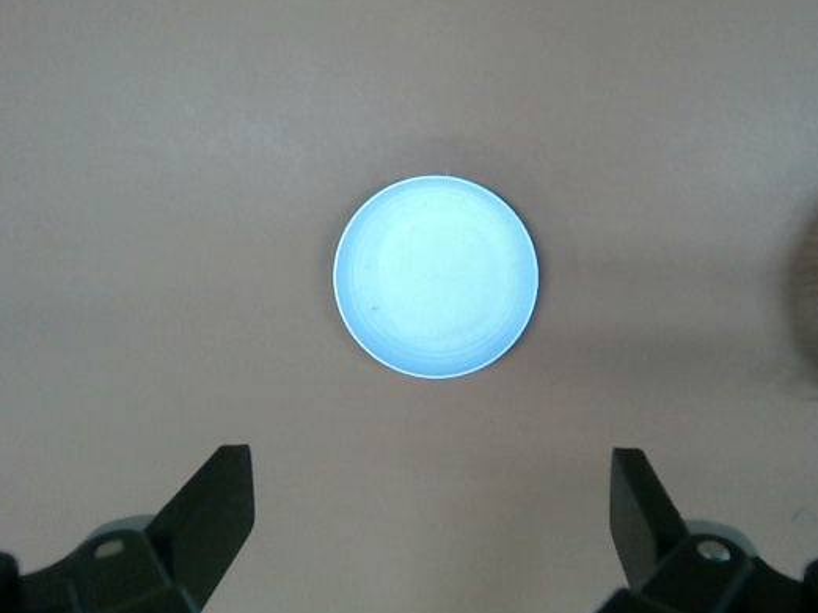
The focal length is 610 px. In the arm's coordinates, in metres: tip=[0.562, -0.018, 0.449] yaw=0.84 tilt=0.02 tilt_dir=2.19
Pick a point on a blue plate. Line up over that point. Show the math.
Blue plate: at (435, 278)
Where the gripper would land: (458, 286)
Offset right in the image ~ -0.022 m
Offset up in the image ~ 0.007 m
Image right, in the arm's axes = (cos(yaw), sin(yaw)) = (cos(0.84), sin(0.84)) = (0.667, 0.745)
Image up, in the arm's axes = (-sin(yaw), cos(yaw)) = (-0.745, 0.667)
Move = offset right * image right + offset up * image up = -0.022 * (0.667, 0.745) + 0.007 * (-0.745, 0.667) = (-0.020, -0.012) m
New position = tip + move = (0.562, -0.018) + (-0.020, -0.012) = (0.542, -0.030) m
Distance to move = sqrt((-0.020)**2 + (-0.012)**2) = 0.023 m
Lined up before moving (within 0.02 m)? 0.023 >= 0.02, so no
